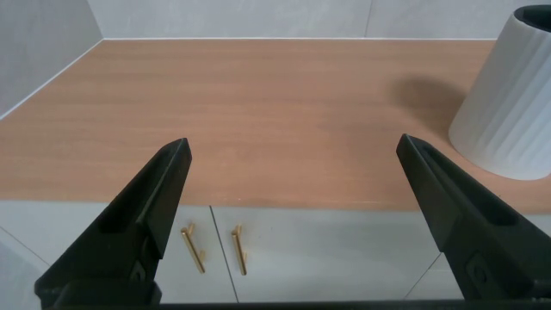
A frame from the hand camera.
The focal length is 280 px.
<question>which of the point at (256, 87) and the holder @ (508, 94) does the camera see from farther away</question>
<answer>The point at (256, 87), by depth.</answer>
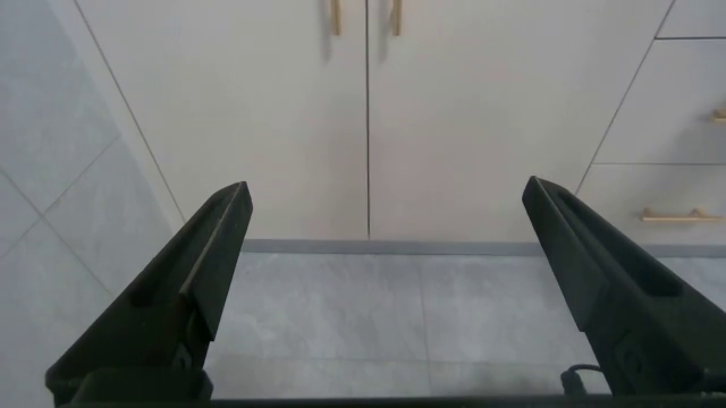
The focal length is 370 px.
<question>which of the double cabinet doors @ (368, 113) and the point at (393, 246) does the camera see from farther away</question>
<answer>The point at (393, 246), by depth.</answer>
